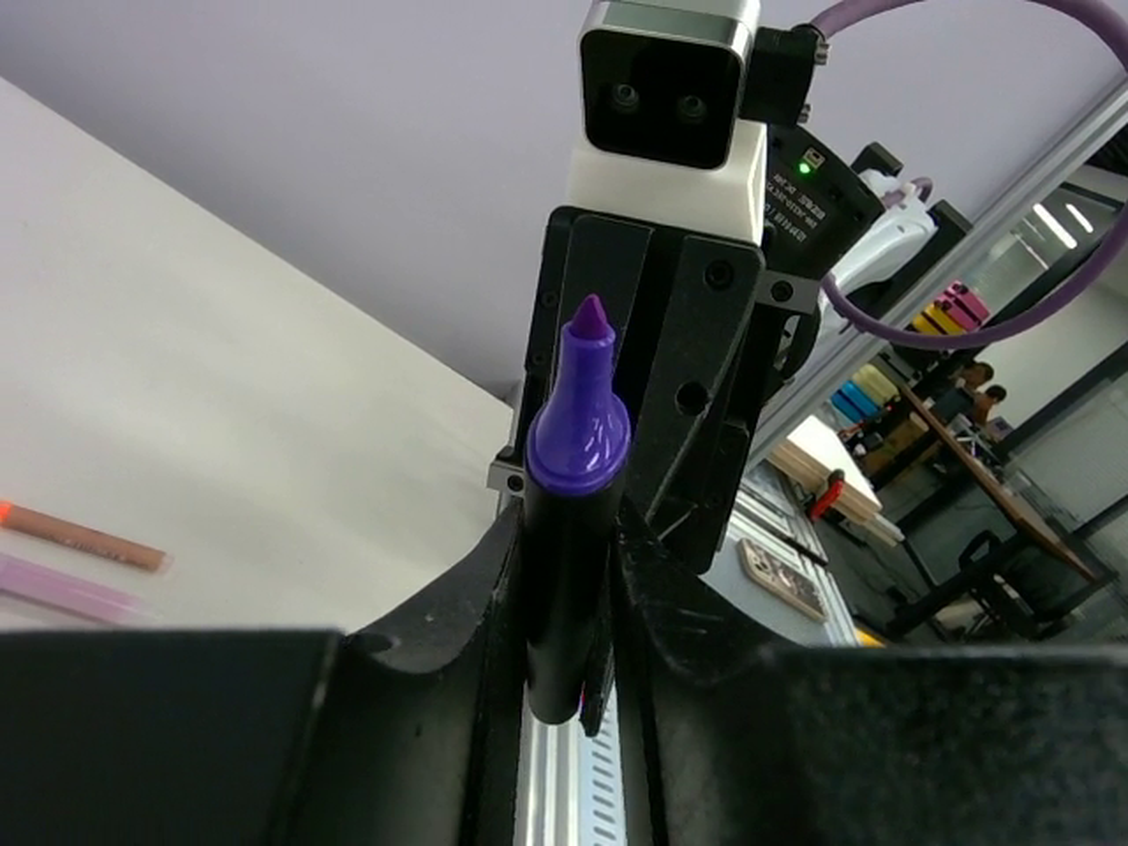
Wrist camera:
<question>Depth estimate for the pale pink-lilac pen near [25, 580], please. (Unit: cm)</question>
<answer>Roughly 32.5 centimeters.</answer>
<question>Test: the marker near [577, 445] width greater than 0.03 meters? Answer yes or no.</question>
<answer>no</answer>
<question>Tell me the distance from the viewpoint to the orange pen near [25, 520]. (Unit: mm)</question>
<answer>Somewhere near 353 millimeters.</answer>
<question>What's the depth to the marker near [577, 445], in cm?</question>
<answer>10.4 centimeters or so.</answer>
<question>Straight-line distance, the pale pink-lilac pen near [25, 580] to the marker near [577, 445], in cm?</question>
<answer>Around 34.9 centimeters, point to point.</answer>
